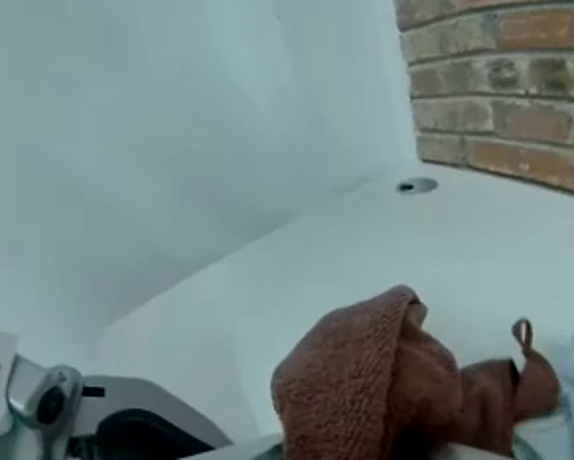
Which is closest to the camera between the spot at (243, 372) and the spot at (460, 95)? Tell me briefly.

Closer: the spot at (243, 372)

How far does the camera sit from the spot at (105, 212), in centimeters? Tell me briefly.

Maybe 43 centimeters.

How far is the spot at (539, 117) from me, looking through this camera, in centimeters? Answer in a sentence.

That's 31 centimeters.

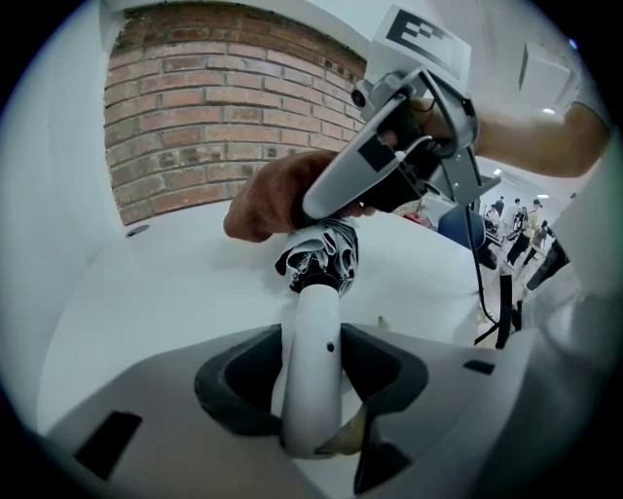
Which is closest to the camera between the spot at (317, 198) and the spot at (212, 141)? Tell me briefly.

Closer: the spot at (317, 198)

How far does the camera sit from the spot at (447, 251), in centimeters? Tell me briefly.

Maybe 27 centimeters.

How far is the spot at (202, 159) from me, looking through this camera, in centimeters? Answer in a sentence.

That's 34 centimeters.

